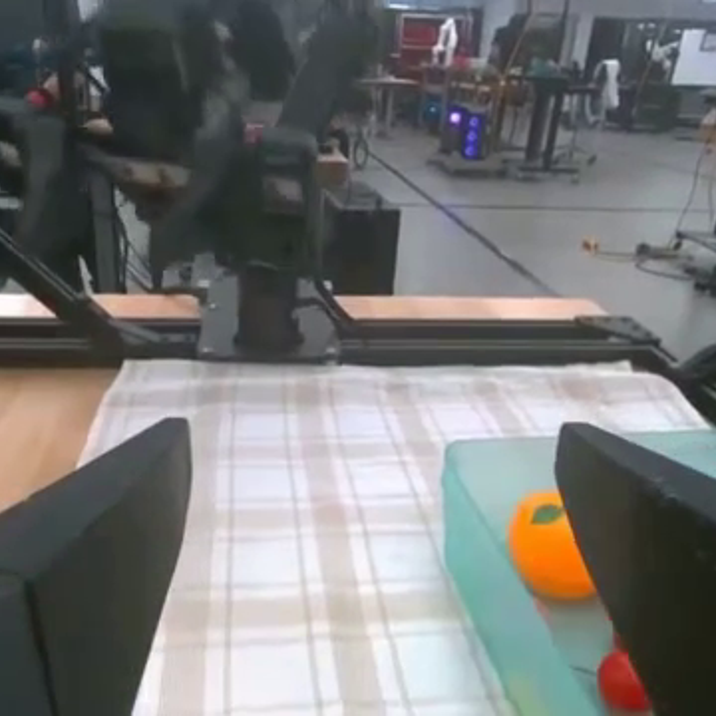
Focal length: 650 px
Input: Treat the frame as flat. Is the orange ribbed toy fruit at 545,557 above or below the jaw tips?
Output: Below
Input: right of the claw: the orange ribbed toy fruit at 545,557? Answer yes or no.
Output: Yes
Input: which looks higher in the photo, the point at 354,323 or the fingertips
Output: The point at 354,323
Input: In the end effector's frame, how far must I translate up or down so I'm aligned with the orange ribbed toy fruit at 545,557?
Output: 15.4 cm down
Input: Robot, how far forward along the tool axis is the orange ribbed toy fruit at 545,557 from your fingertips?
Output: 17.0 cm
